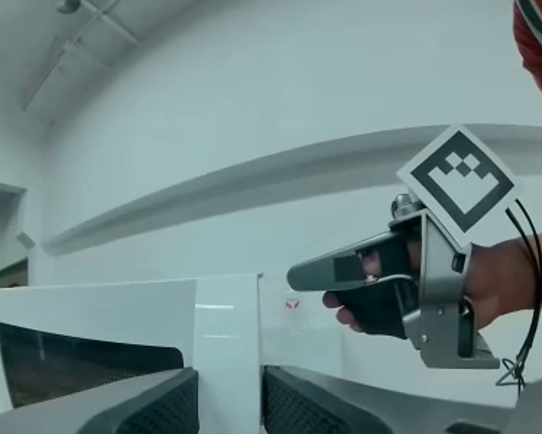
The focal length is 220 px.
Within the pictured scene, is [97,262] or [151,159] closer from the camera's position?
[151,159]

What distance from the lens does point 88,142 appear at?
56.64 inches

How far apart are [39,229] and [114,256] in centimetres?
135.5

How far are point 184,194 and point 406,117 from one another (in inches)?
43.06

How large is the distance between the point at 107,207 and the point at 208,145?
806 millimetres

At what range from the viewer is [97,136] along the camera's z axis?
55.27 inches

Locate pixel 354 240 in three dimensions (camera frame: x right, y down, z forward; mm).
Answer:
(349, 91, 899)

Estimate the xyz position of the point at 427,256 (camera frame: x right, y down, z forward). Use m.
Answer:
(0.106, 0.022, 0.135)

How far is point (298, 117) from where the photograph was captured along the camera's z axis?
912 mm

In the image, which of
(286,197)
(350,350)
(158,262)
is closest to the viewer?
(350,350)

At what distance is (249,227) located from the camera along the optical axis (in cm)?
104.3

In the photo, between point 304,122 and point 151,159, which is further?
point 151,159

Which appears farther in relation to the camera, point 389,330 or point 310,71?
point 310,71

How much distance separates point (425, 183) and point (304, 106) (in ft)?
2.941

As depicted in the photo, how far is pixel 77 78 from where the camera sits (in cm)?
159.1

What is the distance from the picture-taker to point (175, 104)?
1.163 metres

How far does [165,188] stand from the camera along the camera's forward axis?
1.053 metres

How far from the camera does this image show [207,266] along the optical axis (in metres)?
1.060

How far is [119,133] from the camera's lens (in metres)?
1.299

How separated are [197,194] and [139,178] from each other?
362mm

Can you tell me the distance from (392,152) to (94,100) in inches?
92.07

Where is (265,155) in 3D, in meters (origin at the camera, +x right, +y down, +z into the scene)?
(-0.020, -0.254, 0.913)

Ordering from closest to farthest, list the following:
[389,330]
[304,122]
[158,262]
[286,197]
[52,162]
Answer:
[389,330] → [304,122] → [286,197] → [158,262] → [52,162]
